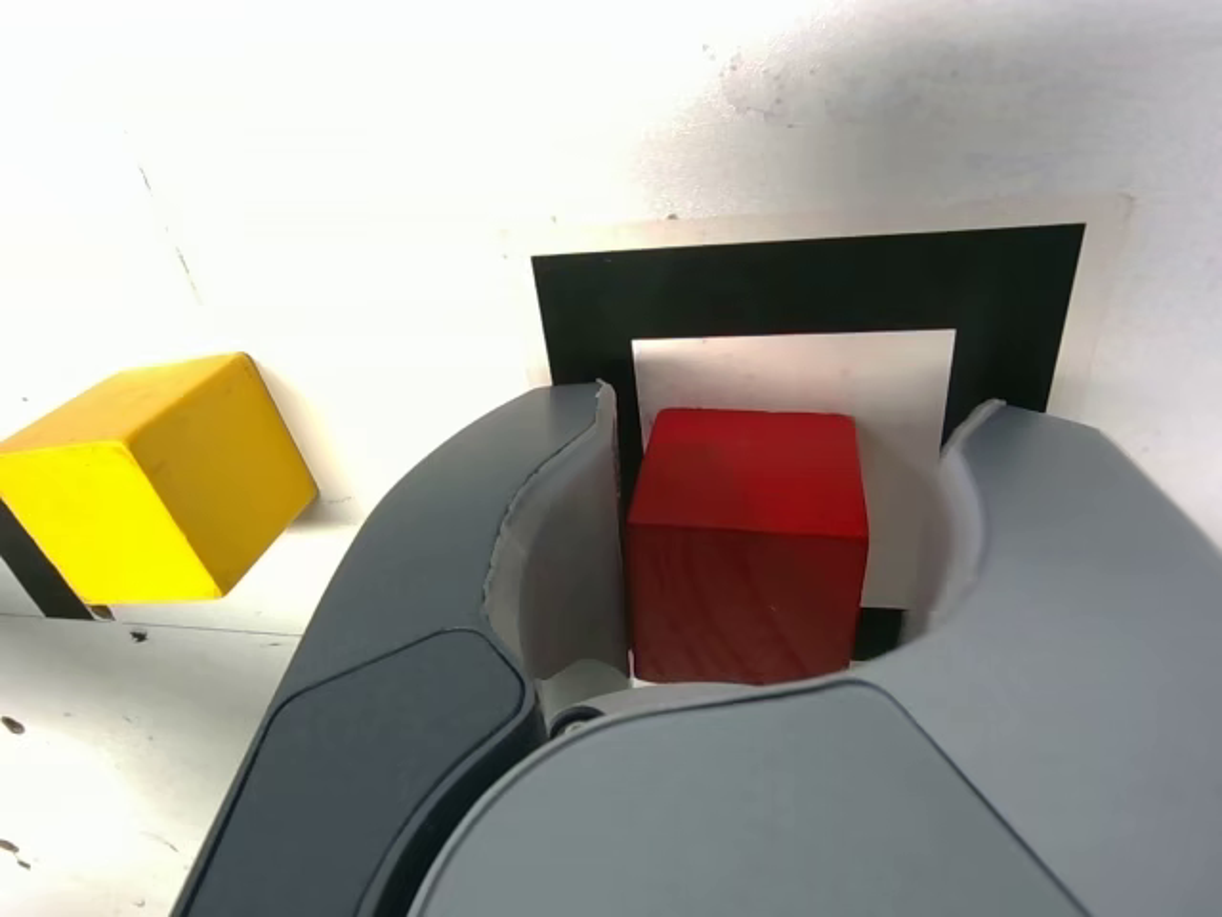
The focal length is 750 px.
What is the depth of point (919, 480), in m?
0.155
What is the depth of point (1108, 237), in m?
0.124
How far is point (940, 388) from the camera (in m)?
0.144
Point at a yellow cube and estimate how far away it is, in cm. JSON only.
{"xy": [155, 486], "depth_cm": 14.3}
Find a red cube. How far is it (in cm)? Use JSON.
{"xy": [749, 530], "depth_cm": 11.9}
